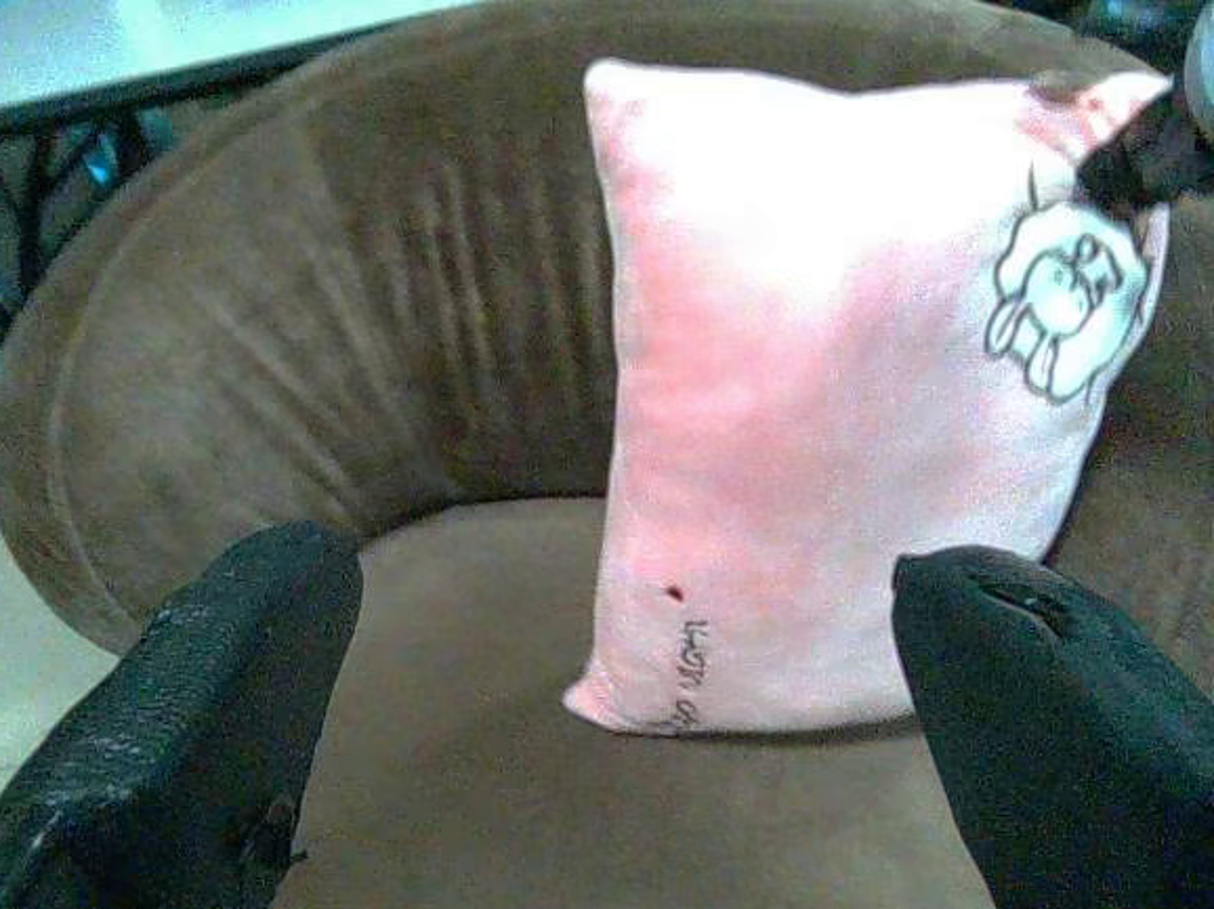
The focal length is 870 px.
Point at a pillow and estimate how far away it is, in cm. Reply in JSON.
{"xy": [815, 418], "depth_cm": 39.0}
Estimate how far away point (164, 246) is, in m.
0.614
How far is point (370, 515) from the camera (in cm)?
74.1
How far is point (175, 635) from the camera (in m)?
0.071
